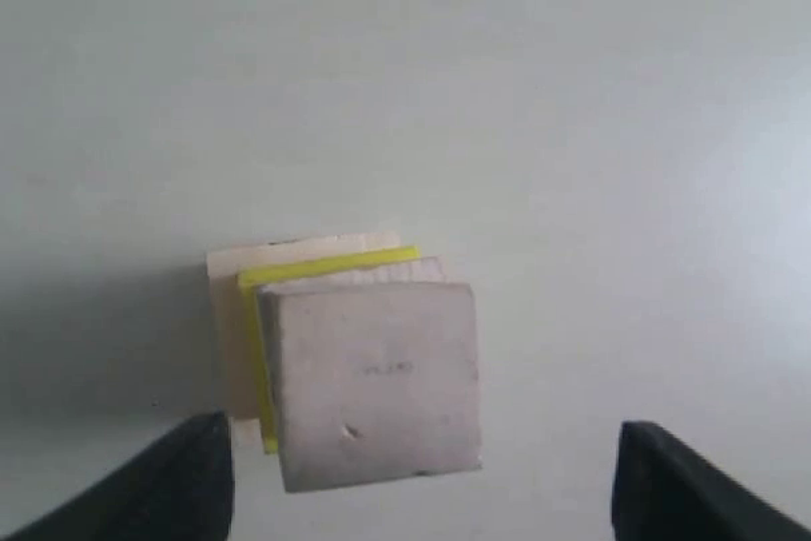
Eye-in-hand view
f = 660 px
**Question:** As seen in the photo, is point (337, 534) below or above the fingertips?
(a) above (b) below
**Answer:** b

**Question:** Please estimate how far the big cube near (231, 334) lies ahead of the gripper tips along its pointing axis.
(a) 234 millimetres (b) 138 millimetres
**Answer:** b

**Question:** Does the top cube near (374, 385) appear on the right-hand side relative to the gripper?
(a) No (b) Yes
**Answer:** a

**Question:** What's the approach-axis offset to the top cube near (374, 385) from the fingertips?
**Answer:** 13 millimetres

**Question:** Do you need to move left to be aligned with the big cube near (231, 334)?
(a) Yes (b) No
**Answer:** a

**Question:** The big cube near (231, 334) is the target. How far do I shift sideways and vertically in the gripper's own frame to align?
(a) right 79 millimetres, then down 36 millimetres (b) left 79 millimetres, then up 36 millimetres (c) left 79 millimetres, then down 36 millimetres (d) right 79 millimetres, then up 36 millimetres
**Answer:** c

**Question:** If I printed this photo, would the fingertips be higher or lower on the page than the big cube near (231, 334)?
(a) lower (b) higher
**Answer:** a

